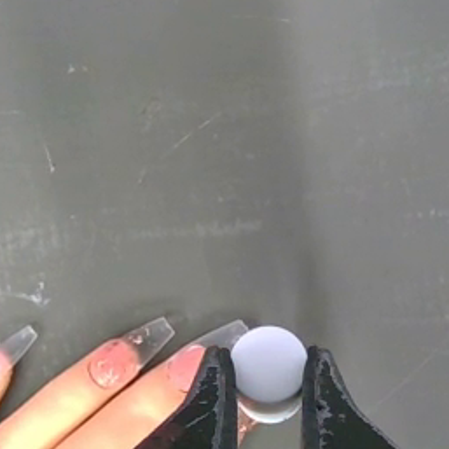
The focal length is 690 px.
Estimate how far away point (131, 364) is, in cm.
17.3
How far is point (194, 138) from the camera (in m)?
0.17
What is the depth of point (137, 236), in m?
0.17
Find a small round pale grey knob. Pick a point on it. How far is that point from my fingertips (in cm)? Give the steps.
Where the fingertips would meet: at (278, 362), depth ≈ 14.9 cm
Small round pale grey knob: at (269, 355), depth ≈ 13.0 cm
Forward = object depth − fingertip depth = 13.0 − 14.9 = -1.9 cm
Right of the fingertips ≈ -0.1 cm
Down from the fingertips ≈ -0.4 cm
Total distance = √(forward² + right² + down²) = √((-1.9)² + (-0.1)² + (-0.4)²) = 1.9 cm
